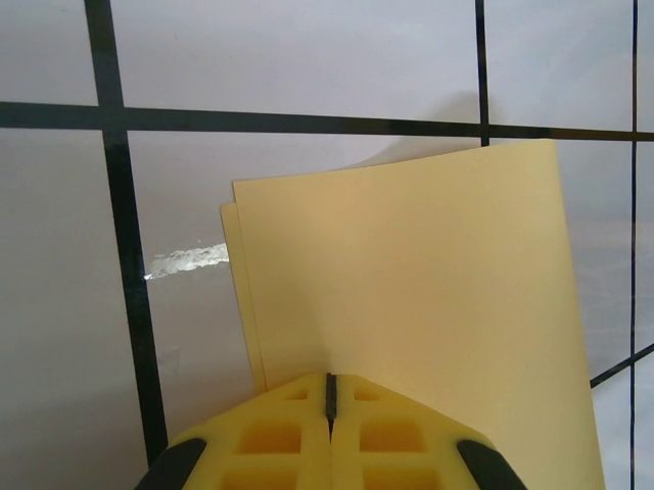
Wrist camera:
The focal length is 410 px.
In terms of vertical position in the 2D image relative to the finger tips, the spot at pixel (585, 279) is further up.
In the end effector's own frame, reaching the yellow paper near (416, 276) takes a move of 0.9 inches to the right, 0.7 inches up and 0.9 inches forward.
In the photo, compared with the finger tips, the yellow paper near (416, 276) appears higher.
